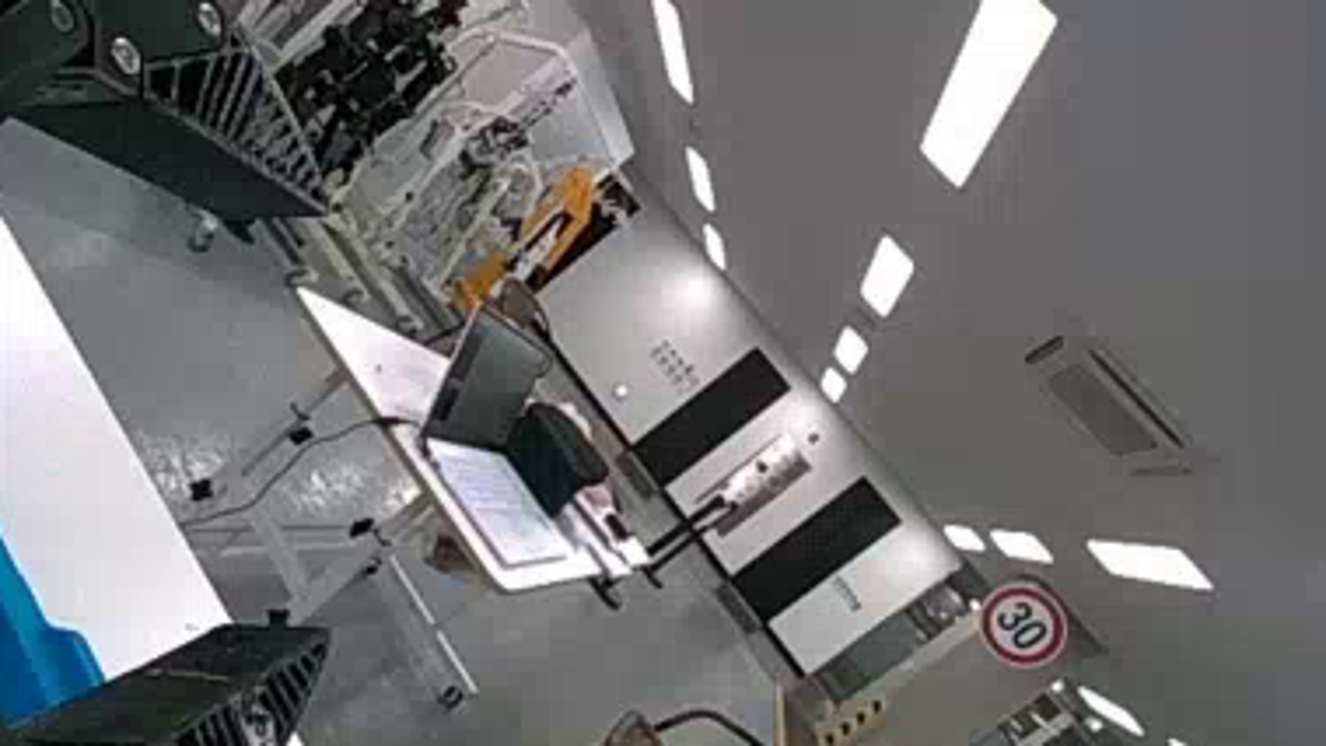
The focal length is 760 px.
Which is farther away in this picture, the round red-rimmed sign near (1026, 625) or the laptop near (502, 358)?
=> the round red-rimmed sign
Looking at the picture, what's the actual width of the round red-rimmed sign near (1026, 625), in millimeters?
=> around 448mm
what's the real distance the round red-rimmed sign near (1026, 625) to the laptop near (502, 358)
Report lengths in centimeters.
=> around 412.2cm
